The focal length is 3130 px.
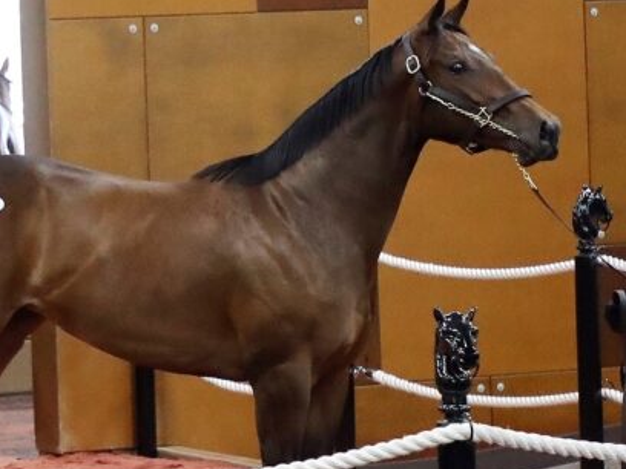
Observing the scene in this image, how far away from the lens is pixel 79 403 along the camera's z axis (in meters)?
14.8

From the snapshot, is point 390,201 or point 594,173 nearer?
point 390,201

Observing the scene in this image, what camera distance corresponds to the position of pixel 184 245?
30.1 feet

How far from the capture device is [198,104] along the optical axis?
1494 centimetres

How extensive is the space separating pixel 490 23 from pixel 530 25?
0.71ft

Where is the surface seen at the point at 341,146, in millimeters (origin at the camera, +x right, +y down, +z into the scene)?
(84, -261, 9247)

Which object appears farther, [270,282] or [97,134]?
[97,134]

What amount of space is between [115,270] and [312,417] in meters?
0.73

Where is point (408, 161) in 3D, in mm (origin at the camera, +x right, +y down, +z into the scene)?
(284, -216, 9275)

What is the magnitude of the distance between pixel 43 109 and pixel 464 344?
8106mm

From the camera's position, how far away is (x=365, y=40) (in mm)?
15266

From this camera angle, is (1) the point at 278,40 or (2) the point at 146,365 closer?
(2) the point at 146,365

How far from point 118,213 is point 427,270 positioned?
430 centimetres

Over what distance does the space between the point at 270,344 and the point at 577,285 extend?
3202mm

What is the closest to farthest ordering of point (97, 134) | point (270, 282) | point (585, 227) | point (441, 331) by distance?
point (441, 331) → point (270, 282) → point (585, 227) → point (97, 134)

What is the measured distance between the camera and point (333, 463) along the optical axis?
7.13m

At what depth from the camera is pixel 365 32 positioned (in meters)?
15.3

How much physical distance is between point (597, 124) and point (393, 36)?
118 cm

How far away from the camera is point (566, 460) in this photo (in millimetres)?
14968

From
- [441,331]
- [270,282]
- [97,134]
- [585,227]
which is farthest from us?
[97,134]

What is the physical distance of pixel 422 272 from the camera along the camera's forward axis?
13709mm

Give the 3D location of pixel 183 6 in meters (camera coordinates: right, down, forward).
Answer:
(-0.62, -1.08, 14.89)

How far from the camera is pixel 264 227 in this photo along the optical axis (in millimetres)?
9154
